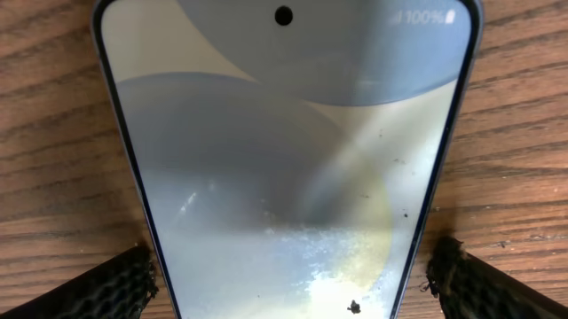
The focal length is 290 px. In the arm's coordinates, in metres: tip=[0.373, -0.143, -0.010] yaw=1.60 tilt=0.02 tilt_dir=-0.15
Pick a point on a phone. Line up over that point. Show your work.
Phone: pixel (284, 159)
Spot straight below the gripper: (281, 261)
Gap right in the image ~ 0.001 m
Gap up in the image ~ 0.038 m
Image right, in the arm's axes = (cos(yaw), sin(yaw)) = (cos(1.60), sin(1.60)) = (-0.029, 1.000)
Image up, in the arm's axes = (-sin(yaw), cos(yaw)) = (-1.000, -0.029)
Move = gap right * image right + gap up * image up = 0.001 * (-0.029, 1.000) + 0.038 * (-1.000, -0.029) = (-0.038, 0.000) m
Target = tip + move = (0.373, -0.143) + (-0.038, 0.000) = (0.335, -0.143) m
Length of the move = sqrt((-0.038)**2 + 0.000**2) = 0.038 m
Lined up before moving (within 0.02 m)? 0.038 >= 0.02, so no
